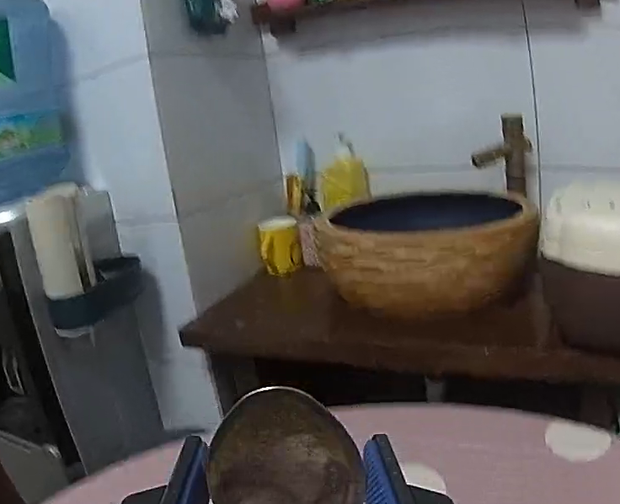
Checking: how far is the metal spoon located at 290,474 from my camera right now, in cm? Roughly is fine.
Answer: 11 cm.
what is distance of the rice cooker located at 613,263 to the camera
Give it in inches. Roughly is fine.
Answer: 21 in.
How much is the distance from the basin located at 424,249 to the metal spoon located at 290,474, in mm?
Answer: 614 mm.
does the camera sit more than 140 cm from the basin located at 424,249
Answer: No.
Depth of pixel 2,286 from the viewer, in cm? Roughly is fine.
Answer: 72 cm.
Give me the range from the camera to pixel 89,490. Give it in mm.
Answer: 466 mm.
